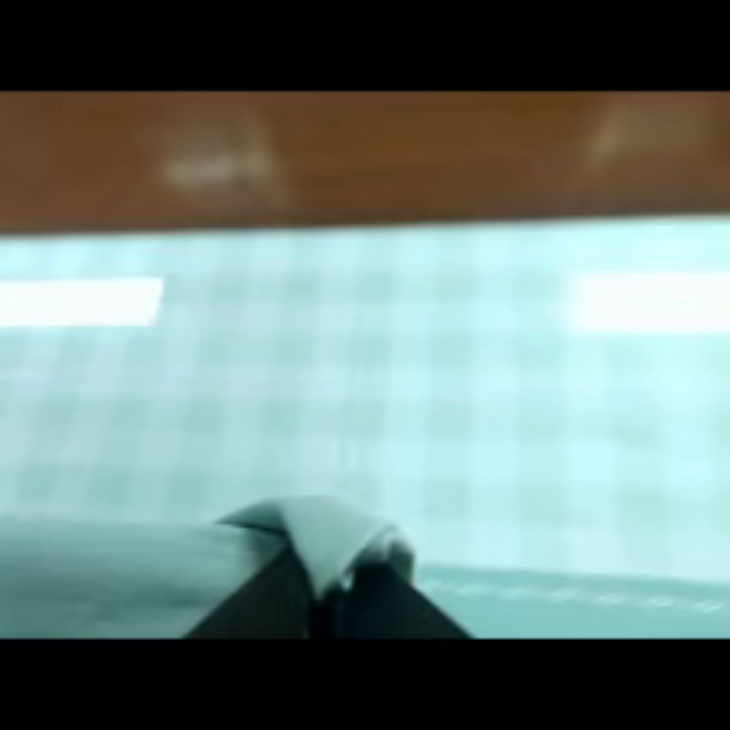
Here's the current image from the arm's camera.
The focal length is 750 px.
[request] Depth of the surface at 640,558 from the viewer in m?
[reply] 0.582
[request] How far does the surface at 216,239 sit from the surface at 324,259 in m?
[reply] 0.125
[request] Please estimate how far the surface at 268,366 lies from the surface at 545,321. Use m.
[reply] 0.263
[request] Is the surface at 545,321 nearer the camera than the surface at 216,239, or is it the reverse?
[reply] surface at 545,321
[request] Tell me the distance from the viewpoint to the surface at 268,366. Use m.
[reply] 0.719
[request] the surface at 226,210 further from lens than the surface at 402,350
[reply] yes
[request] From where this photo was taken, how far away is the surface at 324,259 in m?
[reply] 0.771
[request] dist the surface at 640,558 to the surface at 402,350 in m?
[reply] 0.271
